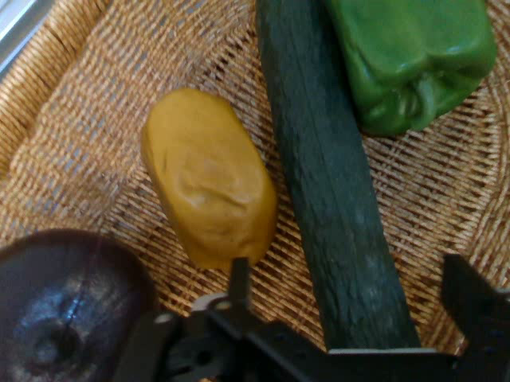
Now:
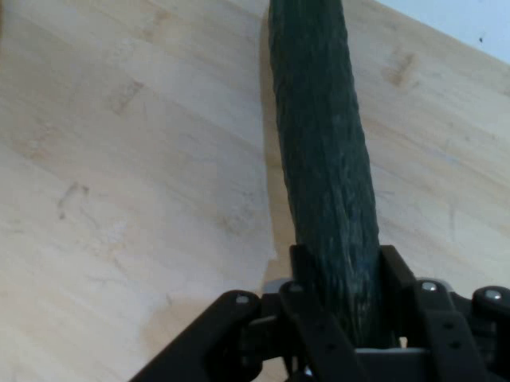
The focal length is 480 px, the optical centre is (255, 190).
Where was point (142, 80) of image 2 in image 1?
out of view
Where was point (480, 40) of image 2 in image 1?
out of view
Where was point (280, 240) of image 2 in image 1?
out of view
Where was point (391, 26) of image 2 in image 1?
out of view
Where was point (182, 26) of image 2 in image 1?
out of view
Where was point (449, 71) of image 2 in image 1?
out of view
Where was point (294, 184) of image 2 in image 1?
moved
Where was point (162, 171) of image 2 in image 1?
out of view
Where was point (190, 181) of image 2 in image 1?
out of view
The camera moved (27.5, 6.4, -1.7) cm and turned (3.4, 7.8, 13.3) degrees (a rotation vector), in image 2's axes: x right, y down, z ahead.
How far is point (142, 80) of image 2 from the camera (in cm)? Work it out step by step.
In image 1: out of view, so can't triangulate
Depth by eye: about 29.0 cm
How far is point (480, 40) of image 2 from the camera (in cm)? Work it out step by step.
In image 1: out of view, so can't triangulate
Depth by eye: about 28.8 cm
